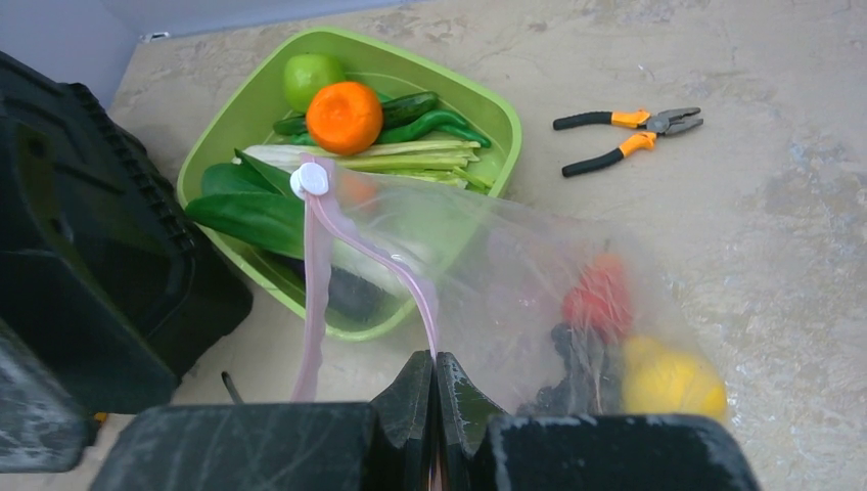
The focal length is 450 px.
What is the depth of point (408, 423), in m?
0.08
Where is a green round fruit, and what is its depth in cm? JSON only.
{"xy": [314, 71], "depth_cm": 51.6}
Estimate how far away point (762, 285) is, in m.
0.38
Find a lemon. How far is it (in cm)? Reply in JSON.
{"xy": [673, 383], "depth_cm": 33.0}
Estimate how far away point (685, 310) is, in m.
0.39
